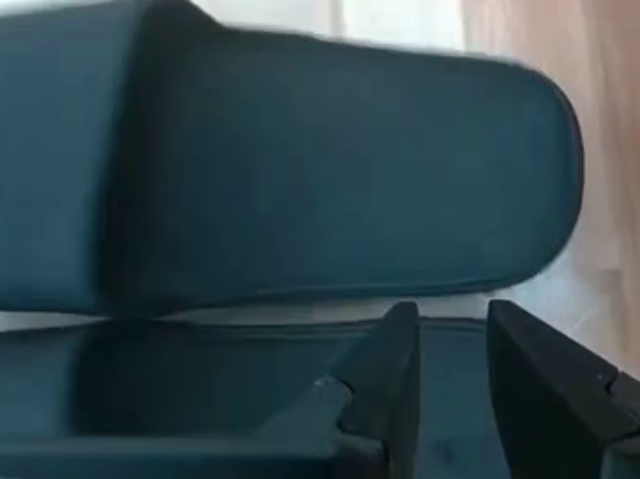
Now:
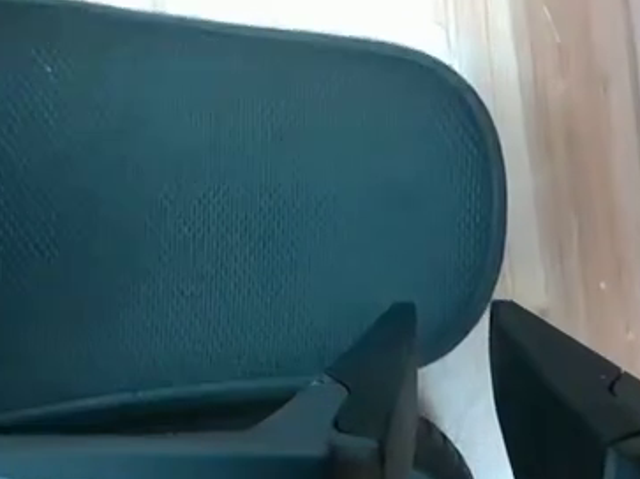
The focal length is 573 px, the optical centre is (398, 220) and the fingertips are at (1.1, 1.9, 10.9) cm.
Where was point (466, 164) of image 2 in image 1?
[555, 154]
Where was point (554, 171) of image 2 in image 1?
[623, 161]
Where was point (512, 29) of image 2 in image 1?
[588, 59]
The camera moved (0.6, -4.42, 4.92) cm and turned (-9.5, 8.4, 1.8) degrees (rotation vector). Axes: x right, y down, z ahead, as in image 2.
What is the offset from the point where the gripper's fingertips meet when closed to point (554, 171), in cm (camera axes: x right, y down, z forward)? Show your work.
Match in image 1: (623, 161)
Lens distortion: small
With the camera's turn undone = (623, 161) rotated by (9.5, -8.4, -1.8) degrees = (533, 62)
Shift in y = 62 - 171 = -109 px
Pixels from centre = 62 - 220 = -158 px
Depth = (focal length · move down - pixels from centre · move ahead) / shift = (573 · (-4.42) - (-158) · 4.92) / (-109) = (-2532.66 - (-777.36)) / (-109) = -1755.3 / (-109) = 16.1 cm
Right of the camera = (x - centre x) · depth / focal length = (554 - 398) · 16.1 / 573 = 4.4 cm
Down from the camera = (y - centre y) · depth / focal length = (171 - 220) · 16.1 / 573 = -1.4 cm
From the fingertips = (right, down, depth) - fingertips = (4.4, -1.4, 16.1) - (1.1, 1.9, 10.9) = (3.3, -3.3, 5.2) cm
Between the fingers? no
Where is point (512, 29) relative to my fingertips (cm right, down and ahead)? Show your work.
Match in image 1: (588, 59)
Lens distortion: small
With the camera's turn undone = (588, 59) rotated by (9.5, -8.4, -1.8) degrees = (500, -46)
Shift in y = -46 - 29 = -75 px
Pixels from centre = -46 - 220 = -266 px
Depth = (focal length · move down - pixels from centre · move ahead) / shift = (573 · (-4.42) - (-266) · 4.92) / (-75) = (-2532.66 - (-1308.72)) / (-75) = -1223.94 / (-75) = 16.3 cm
Right of the camera = (x - centre x) · depth / focal length = (512 - 398) · 16.3 / 573 = 3.2 cm
Down from the camera = (y - centre y) · depth / focal length = (29 - 220) · 16.3 / 573 = -5.4 cm
From the fingertips = (right, down, depth) - fingertips = (3.2, -5.4, 16.3) - (1.1, 1.9, 10.9) = (2.1, -7.3, 5.4) cm
Between the fingers? no
